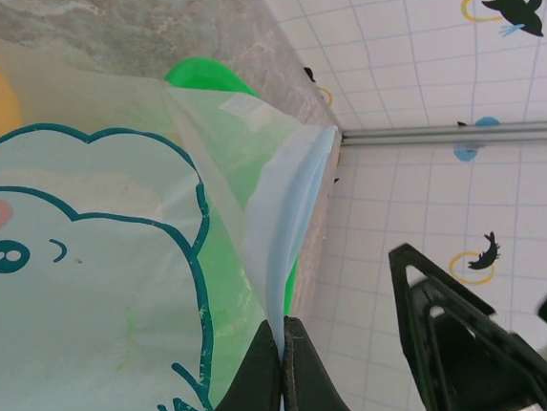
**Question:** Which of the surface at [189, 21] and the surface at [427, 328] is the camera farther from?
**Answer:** The surface at [189, 21]

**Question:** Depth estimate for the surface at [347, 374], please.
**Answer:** 779 mm

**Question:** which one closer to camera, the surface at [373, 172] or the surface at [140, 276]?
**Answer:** The surface at [140, 276]

